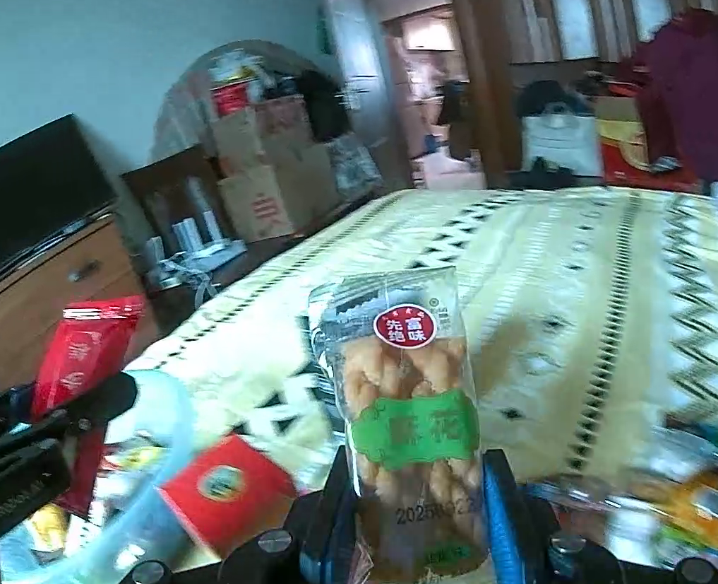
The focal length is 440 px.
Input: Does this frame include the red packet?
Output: yes
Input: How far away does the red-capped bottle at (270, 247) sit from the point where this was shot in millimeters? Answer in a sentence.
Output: I'd need a view that shows the red-capped bottle, and this one doesn't.
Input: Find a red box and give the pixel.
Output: (226, 486)
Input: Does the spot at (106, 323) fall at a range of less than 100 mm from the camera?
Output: no
